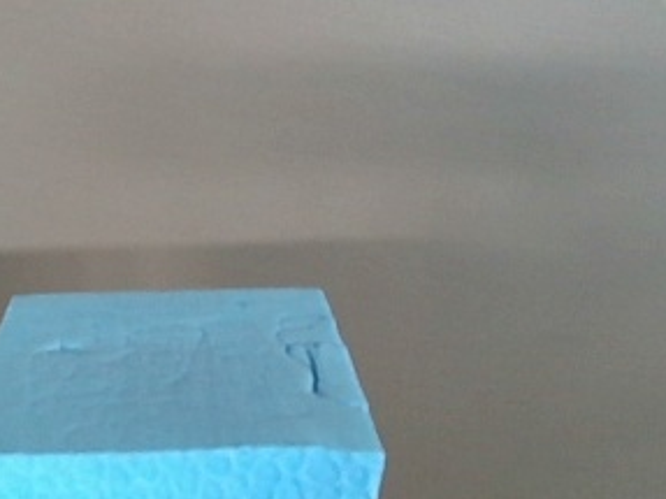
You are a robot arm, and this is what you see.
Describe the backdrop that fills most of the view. The backdrop is a plain, blurry, brownish-grey surface.
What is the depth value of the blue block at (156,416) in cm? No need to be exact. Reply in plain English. The blue block at (156,416) sits 13 cm from the camera.
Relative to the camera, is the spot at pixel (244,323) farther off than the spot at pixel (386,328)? no
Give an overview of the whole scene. A light blue, foam-like block sits at the lower left, cut off by the edges of the view. Its upper face has a few dents and a small dark crack, while its front face has a bumpy, cell-like texture. The rest of the view is a plain, blurry, brownish-grey background with soft shadows.
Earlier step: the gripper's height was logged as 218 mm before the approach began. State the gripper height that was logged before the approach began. The logged gripper height was 218 mm.
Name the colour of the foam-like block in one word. Blue
